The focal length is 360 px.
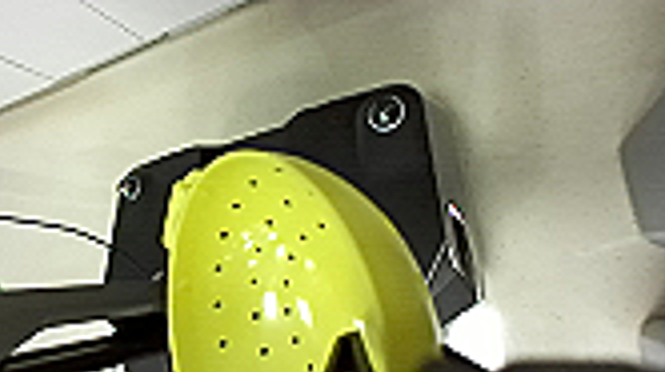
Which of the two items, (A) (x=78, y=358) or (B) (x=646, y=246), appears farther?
(B) (x=646, y=246)

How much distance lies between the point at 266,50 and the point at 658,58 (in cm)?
87.8

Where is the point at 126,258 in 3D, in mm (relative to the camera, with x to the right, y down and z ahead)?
(-386, 136, 676)

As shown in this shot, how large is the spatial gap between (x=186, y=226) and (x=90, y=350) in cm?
22.6

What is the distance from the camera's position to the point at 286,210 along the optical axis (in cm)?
18.6

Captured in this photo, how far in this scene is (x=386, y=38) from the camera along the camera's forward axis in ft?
2.864

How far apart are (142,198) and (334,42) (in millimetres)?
594

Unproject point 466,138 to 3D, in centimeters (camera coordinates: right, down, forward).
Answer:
(27.5, -9.9, 74.3)

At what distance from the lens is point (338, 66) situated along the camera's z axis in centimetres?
91.4

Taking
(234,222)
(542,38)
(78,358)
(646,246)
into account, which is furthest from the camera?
(542,38)

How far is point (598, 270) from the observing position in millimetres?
609

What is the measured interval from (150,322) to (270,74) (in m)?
0.790

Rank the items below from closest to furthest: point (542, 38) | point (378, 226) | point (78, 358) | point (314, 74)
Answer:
point (378, 226) → point (78, 358) → point (542, 38) → point (314, 74)

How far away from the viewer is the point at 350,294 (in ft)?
0.579

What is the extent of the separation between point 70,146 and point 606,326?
1.705 meters

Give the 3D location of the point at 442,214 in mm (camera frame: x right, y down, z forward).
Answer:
(135, 35, 445)

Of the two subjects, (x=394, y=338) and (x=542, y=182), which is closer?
(x=394, y=338)

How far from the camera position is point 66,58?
123.2cm

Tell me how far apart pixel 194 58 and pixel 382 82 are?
2.204ft

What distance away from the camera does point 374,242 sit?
0.143 m

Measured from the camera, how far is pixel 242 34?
109.5 cm

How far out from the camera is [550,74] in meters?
0.707

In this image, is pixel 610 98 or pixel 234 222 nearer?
pixel 234 222
